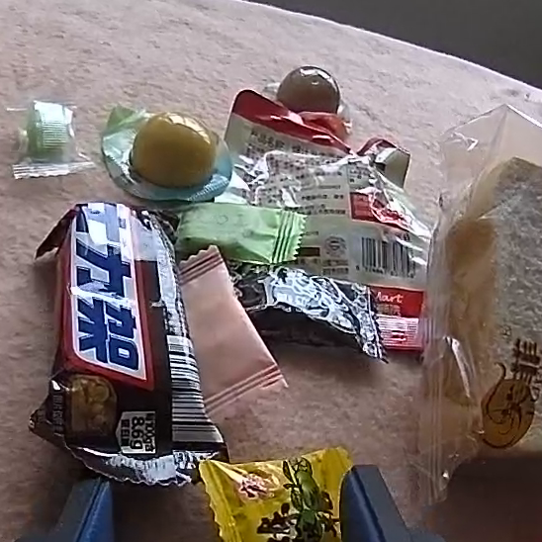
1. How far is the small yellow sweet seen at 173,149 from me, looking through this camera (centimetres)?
18.3 centimetres
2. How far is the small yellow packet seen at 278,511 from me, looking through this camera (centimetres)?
11.7 centimetres
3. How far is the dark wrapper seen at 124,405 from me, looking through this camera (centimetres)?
12.1 centimetres
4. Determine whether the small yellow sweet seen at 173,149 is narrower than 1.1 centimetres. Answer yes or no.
No
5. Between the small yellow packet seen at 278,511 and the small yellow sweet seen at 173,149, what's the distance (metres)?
0.116 metres
